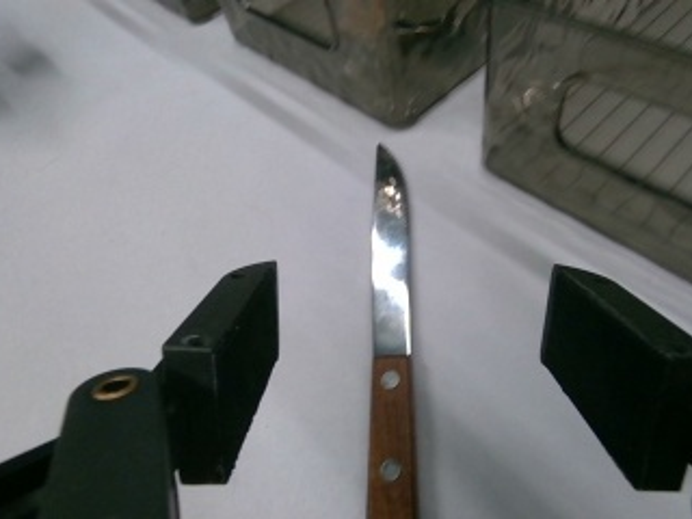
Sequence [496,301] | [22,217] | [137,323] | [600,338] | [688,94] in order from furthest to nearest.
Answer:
[22,217]
[137,323]
[496,301]
[688,94]
[600,338]

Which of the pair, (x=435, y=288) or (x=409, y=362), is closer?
(x=409, y=362)

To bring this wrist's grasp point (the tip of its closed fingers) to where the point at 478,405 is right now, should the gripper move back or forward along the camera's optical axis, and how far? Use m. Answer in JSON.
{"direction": "forward", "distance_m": 0.038}

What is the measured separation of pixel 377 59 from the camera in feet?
0.650

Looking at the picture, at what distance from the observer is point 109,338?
19.2 cm

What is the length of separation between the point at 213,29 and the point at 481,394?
28.9cm

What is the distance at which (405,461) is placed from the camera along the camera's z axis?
0.446ft

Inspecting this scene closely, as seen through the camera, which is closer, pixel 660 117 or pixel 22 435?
pixel 22 435

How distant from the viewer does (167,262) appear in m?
0.208

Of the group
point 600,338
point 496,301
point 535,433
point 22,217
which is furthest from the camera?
point 22,217

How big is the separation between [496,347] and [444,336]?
0.018m

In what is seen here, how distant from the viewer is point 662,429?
6.6cm

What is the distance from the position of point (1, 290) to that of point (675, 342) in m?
0.256

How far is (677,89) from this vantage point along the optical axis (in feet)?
0.386

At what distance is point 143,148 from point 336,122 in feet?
0.348

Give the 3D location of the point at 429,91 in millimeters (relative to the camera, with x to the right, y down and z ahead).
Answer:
(40, -79, 221)

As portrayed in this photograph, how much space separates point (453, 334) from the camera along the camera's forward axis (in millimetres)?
164

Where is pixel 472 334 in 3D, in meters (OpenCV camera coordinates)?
(0.044, 0.026, 0.163)

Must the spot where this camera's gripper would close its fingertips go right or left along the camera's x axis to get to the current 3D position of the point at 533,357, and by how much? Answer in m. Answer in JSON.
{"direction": "right", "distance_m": 0.049}

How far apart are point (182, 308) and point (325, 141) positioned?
0.103 metres

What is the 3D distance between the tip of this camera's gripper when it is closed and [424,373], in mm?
58

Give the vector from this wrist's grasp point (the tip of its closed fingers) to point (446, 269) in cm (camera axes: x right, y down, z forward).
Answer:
(2.5, -0.3, 6.7)

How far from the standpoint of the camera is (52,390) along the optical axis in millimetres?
184

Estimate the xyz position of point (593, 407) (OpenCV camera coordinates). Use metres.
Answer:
(0.045, 0.027, 0.082)

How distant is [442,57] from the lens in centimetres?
21.2

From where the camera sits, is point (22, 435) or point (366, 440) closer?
point (366, 440)
